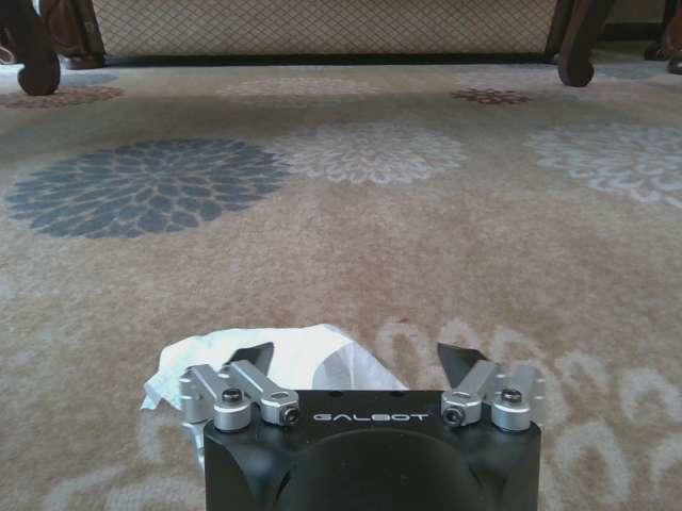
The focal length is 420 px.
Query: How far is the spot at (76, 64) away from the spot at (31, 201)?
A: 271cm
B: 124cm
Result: B
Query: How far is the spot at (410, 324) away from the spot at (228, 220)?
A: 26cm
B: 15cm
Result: A
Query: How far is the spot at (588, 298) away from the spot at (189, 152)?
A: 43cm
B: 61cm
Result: B
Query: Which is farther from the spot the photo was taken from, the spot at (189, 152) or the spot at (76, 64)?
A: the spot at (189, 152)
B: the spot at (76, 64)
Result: B
